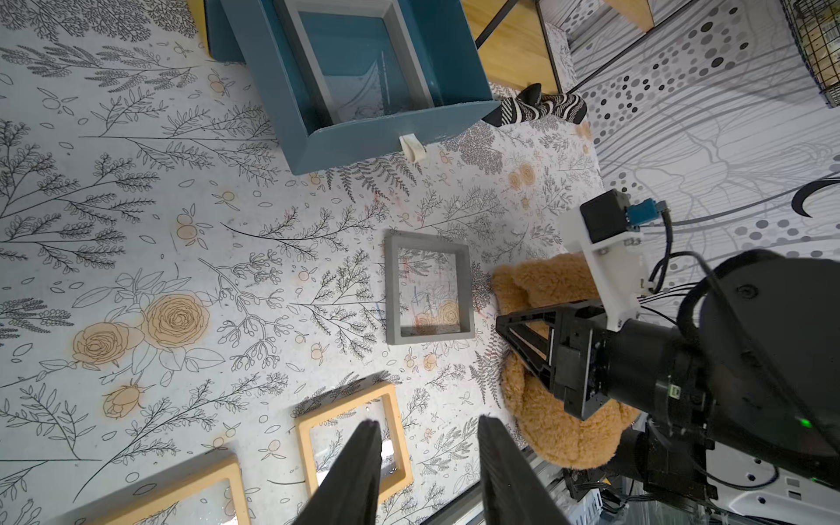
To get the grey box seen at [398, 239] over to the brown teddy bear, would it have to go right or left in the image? Right.
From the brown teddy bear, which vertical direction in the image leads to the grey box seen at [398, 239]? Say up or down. Up.
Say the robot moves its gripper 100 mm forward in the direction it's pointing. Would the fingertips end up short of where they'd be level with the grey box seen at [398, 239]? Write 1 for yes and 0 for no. 1
